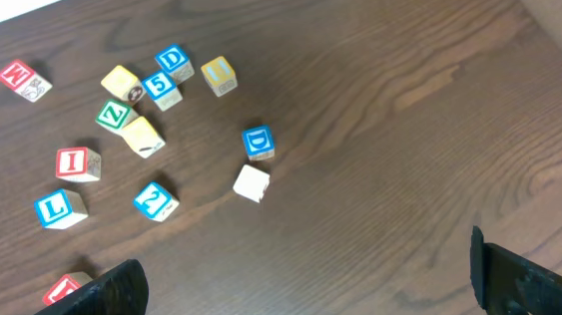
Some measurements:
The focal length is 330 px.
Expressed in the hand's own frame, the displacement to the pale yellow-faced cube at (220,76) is 4in left, 0in up and 13in forward.
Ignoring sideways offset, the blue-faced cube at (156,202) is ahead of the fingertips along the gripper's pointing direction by 9in.
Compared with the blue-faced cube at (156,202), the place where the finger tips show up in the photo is lower.
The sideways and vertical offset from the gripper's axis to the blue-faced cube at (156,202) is 6in left and 4in down.
